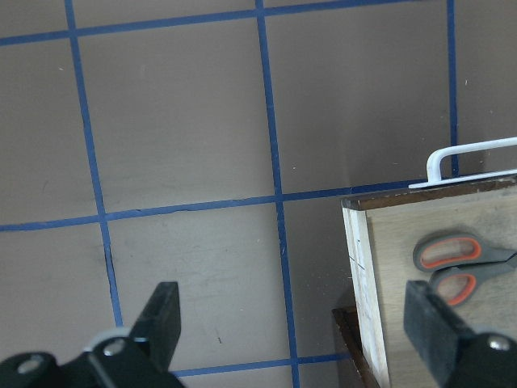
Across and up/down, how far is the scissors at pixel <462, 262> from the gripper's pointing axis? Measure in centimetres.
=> right 18.9, down 8.1
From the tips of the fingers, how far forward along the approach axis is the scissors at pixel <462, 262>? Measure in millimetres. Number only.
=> 226
